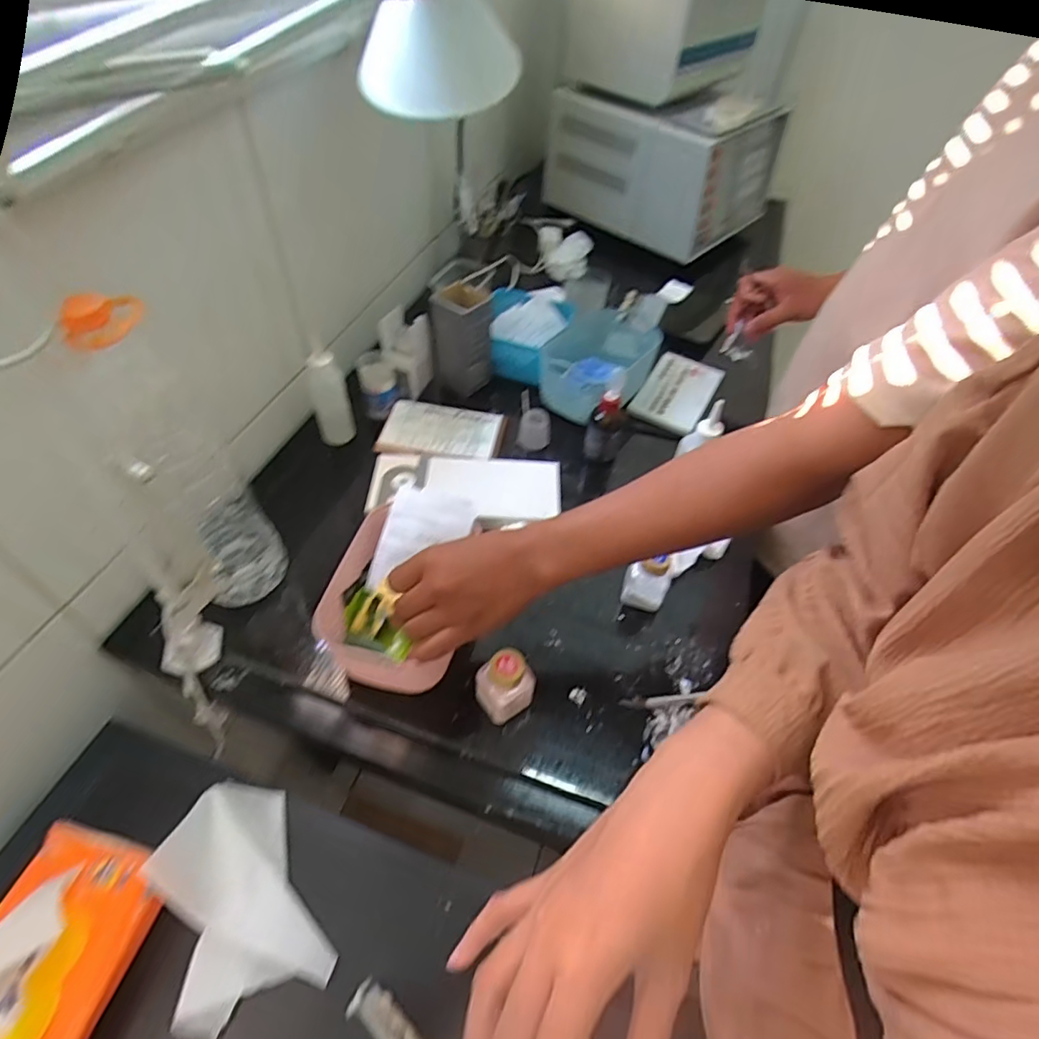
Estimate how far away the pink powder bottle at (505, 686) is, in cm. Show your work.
Endpoints: (489, 659), (524, 711)
True span ≈ 5.4 cm
Span in the image = √((524 − 489)² + (711 − 659)²) = 63 px
Focal length ≈ 560 px
Distance = focal length × true span ÷ span in the image = 560 × 5.4 ÷ 63 = 48.0 cm
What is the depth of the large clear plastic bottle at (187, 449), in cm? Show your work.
Endpoints: (73, 295), (258, 603)
True span ≈ 32.0 cm
Span in the image = √((258 − 73)² + (603 − 295)²) = 359 px
Distance = focal length × true span ÷ span in the image = 560 × 32.0 ÷ 359 = 49.9 cm
